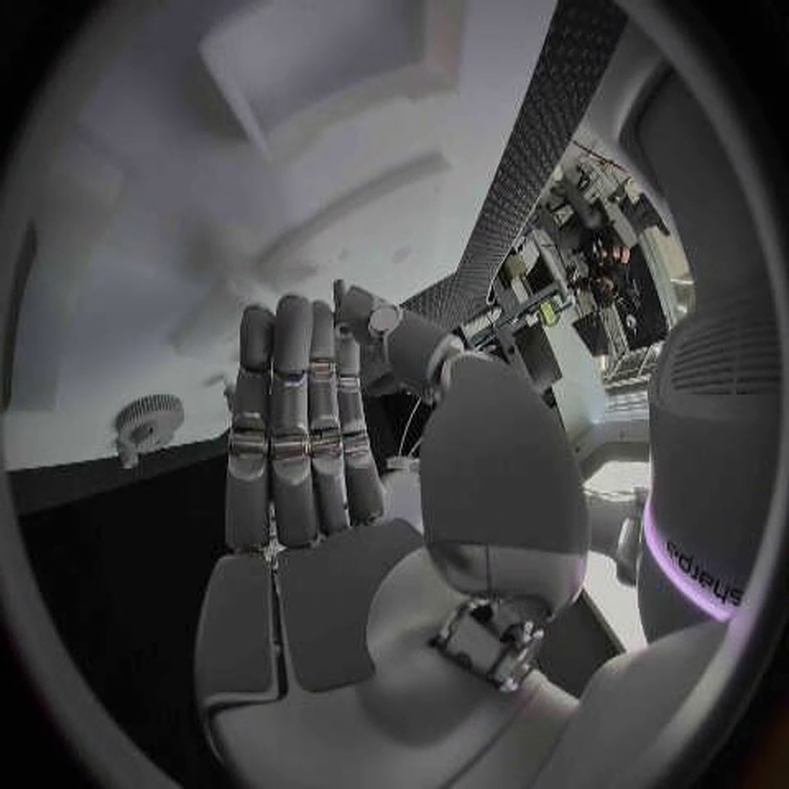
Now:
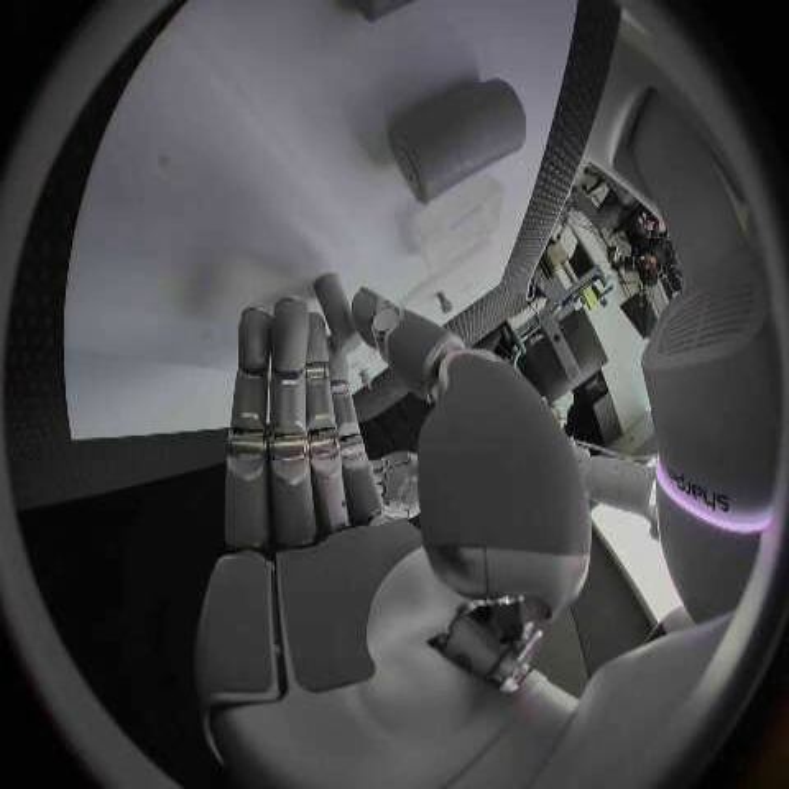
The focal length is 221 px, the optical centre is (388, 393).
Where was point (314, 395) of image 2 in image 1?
moved
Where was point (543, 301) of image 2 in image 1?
[497, 312]
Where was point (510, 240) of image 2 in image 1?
[478, 192]
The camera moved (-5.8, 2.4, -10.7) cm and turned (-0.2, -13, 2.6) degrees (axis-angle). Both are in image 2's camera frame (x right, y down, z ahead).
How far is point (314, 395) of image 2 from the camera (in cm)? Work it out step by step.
Match in image 1: it moved, so can't triangulate
Depth by eye: about 9.5 cm
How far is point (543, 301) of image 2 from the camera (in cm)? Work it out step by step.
Match in image 1: (497, 312)
Lens distortion: too large to triangulate
Depth by eye: about 144.6 cm
